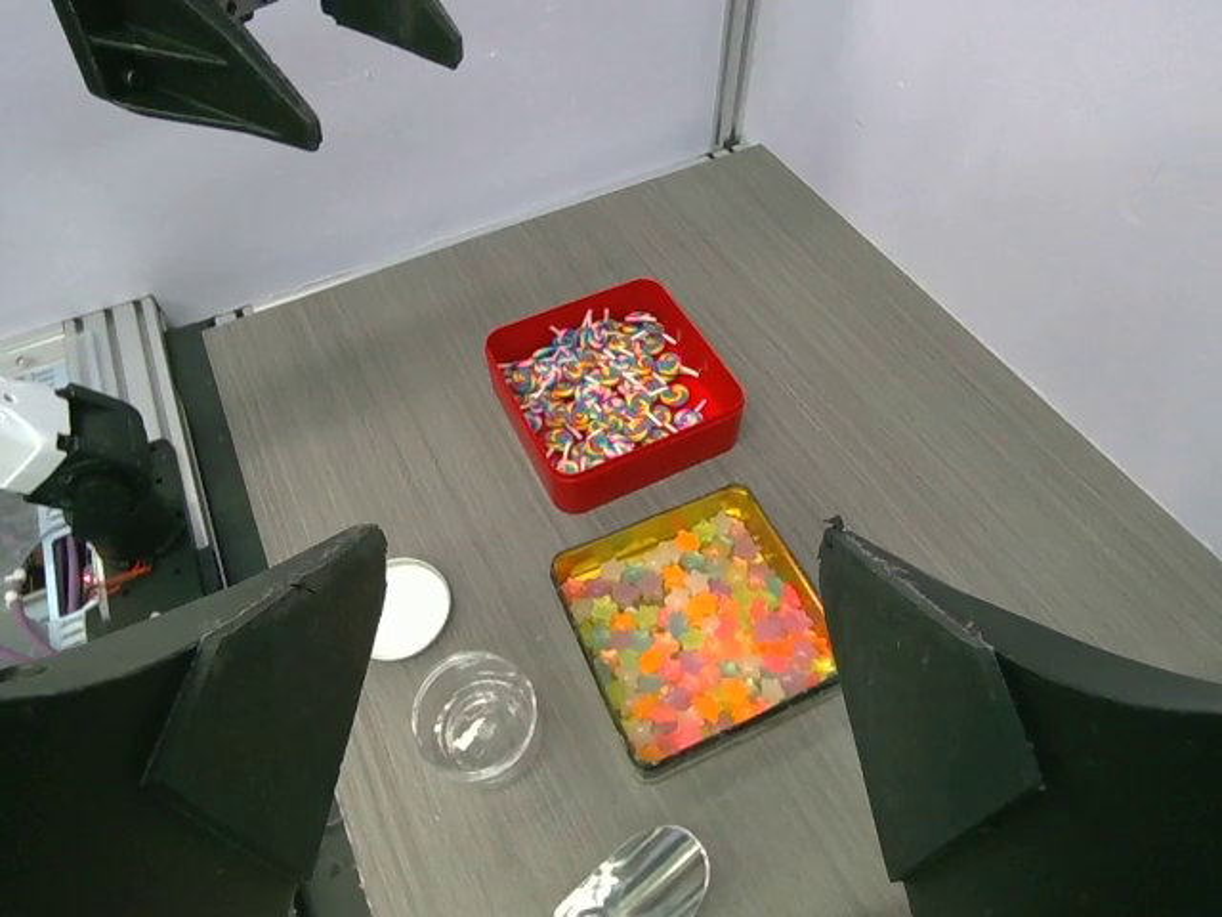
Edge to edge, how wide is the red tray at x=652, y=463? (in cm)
19.9 cm.
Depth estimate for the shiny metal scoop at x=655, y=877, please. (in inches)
17.4 in.
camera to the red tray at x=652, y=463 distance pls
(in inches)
25.1 in.
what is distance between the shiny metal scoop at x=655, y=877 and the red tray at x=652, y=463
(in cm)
31.4 cm.
